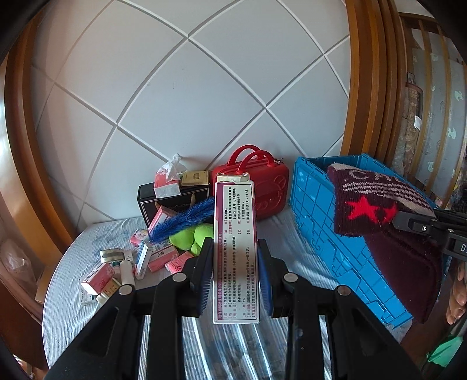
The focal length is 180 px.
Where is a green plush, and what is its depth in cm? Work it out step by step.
Location: (184, 239)
Opposite edges: (181, 231), (190, 249)
Size in pixels = sqrt((190 - 181)^2 + (249 - 231)^2) = 20 px
True size ≈ 6.7 cm
Distance = focal length * true size / size in pixels = 180 * 6.7 / 20 = 60.3 cm
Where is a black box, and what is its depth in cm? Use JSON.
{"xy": [179, 203], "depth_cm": 63.6}
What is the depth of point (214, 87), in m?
0.570
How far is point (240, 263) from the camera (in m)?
0.105
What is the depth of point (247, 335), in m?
0.370
